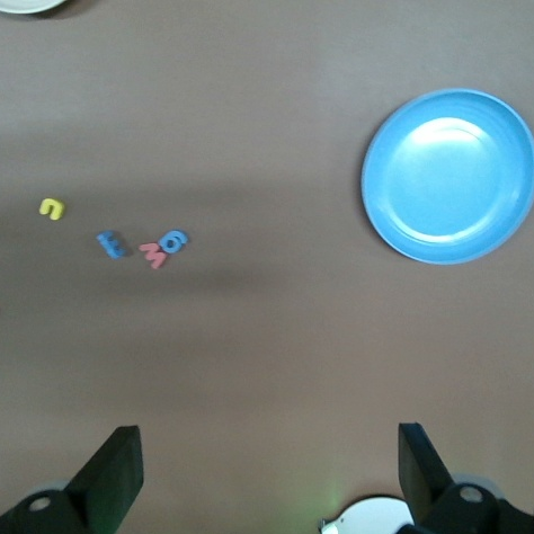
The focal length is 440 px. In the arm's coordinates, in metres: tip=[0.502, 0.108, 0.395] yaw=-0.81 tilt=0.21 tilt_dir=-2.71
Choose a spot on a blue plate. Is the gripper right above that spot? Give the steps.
Blue plate: at (451, 169)
Going straight down, the gripper lands at: (309, 220)
Offset right in the picture ≈ 0.167 m
Offset up in the picture ≈ 0.061 m
Picture right, in the arm's axes = (cos(yaw), sin(yaw)) = (cos(-0.81), sin(-0.81)) = (0.689, -0.724)
Picture up, in the arm's axes = (-sin(yaw), cos(yaw)) = (0.724, 0.689)
Move = offset right * picture right + offset up * picture up = 0.167 * (0.689, -0.724) + 0.061 * (0.724, 0.689) = (0.159, -0.079) m
Target = tip + move = (0.502, 0.108) + (0.159, -0.079) = (0.661, 0.029) m
Distance to move = sqrt(0.159^2 + (-0.079)^2) = 0.178 m
Lined up (within 0.02 m)? 0.178 >= 0.02, so no
